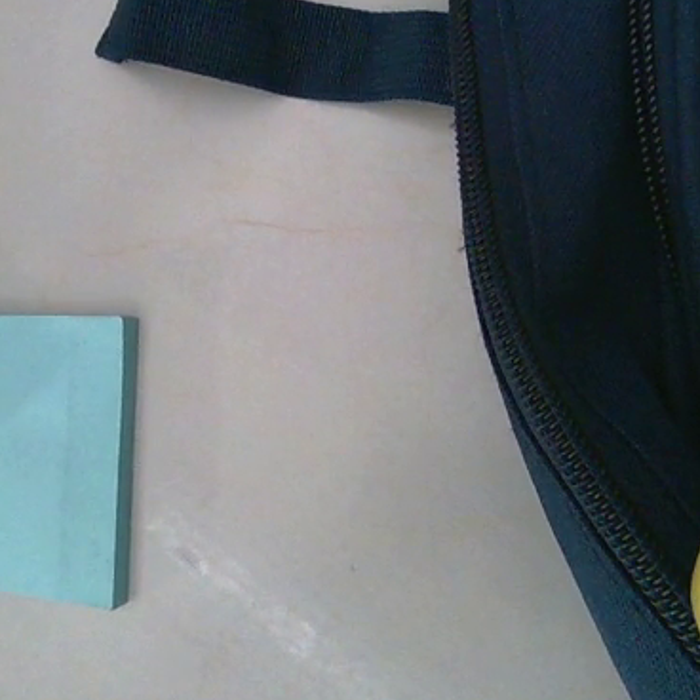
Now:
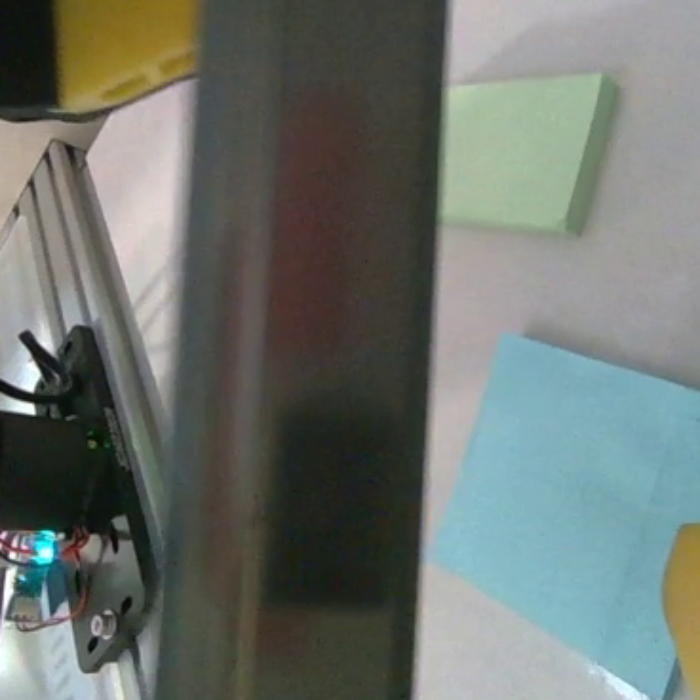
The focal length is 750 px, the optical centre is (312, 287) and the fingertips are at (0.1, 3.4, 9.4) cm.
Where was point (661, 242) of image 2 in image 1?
[31, 189]
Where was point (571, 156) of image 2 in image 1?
out of view
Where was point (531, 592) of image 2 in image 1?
out of view
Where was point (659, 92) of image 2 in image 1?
[2, 48]
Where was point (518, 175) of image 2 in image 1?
out of view
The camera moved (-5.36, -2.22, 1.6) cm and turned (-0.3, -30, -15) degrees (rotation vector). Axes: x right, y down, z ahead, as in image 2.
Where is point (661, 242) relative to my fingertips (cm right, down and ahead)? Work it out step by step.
Match in image 1: (31, 189)
Lens distortion: small
Corrected for the turn = (31, 189) rotated by (0.3, 30, 15) degrees = (466, 174)
Shift in x = 466 - 661 = -195 px
Pixels from centre = 466 - 312 = 154 px
Depth = (focal length × move right - pixels from centre × move ahead) / shift = (750 × (-5.36) - 154 × 1.6) / (-195) = (-4020 - 246.4) / (-195) = -4266.4 / (-195) = 21.9 cm
Right of the camera = (x - centre x) × depth / focal length = (661 - 312) × 21.9 / 750 = 10.2 cm
Down from the camera = (y - centre y) × depth / focal length = (242 - 287) × 21.9 / 750 = -1.3 cm
Offset = (right, down, depth) - fingertips = (10.2, -1.3, 21.9) - (0.1, 3.4, 9.4) = (10.1, -4.7, 12.5) cm
Between the fingers? no
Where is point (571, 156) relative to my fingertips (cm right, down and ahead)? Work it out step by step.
Match in image 1: out of view, so can't triangulate
Depth ≈ 23.6 cm
Right of the camera = (x - centre x) × depth / focal length = (571 - 312) × 23.6 / 750 = 8.1 cm
Down from the camera = (y - centre y) × depth / focal length = (156 - 287) × 23.6 / 750 = -4.1 cm
Offset = (right, down, depth) - fingertips = (8.1, -4.1, 23.6) - (0.1, 3.4, 9.4) = (8.0, -7.5, 14.2) cm
Between the fingers? no
